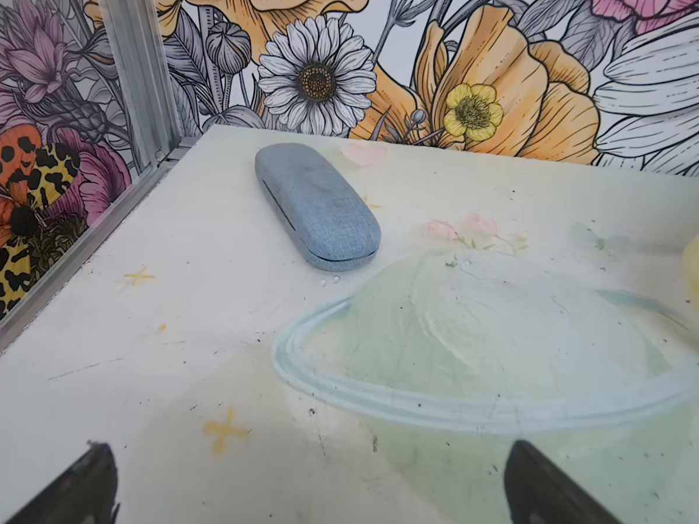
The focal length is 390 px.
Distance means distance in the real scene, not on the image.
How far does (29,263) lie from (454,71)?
428 mm

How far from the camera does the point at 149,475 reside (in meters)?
0.189

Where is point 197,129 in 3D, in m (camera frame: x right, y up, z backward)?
(-0.190, 0.155, -0.470)

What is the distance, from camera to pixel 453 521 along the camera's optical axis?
18.9 cm

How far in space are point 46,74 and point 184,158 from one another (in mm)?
133

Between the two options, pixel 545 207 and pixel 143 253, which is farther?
pixel 545 207

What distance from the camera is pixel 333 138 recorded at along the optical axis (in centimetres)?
45.1

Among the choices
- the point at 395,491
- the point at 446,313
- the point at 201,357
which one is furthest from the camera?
the point at 446,313

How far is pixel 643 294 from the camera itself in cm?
30.5

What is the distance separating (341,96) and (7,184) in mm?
317

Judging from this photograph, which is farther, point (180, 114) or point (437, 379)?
point (180, 114)

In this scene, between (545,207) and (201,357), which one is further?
(545,207)

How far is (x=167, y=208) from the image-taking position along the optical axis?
33.8cm

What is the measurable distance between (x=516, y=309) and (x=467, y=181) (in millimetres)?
156

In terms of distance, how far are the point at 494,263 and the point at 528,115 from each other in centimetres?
18.9

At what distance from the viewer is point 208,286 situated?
27.8cm

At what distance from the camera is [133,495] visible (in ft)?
0.598

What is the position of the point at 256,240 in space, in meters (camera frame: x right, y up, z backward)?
(-0.077, 0.016, -0.316)

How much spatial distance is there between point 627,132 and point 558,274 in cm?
20.8

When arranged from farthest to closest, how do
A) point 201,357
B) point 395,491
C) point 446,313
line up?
1. point 446,313
2. point 201,357
3. point 395,491

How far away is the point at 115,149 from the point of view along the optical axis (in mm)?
405

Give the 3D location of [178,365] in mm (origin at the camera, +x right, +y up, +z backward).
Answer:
(-103, -58, -232)

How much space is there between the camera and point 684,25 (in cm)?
35.8
